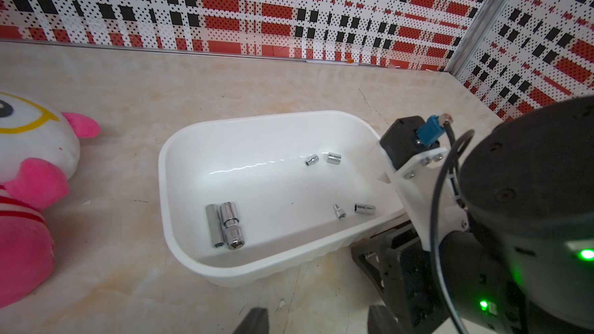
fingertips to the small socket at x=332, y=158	25.8 centimeters
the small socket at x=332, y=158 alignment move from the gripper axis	right: 2.3 centimeters / down: 2.7 centimeters
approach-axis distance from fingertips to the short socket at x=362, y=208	18.9 centimeters
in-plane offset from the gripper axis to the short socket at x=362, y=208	right: 5.8 centimeters / down: 6.7 centimeters
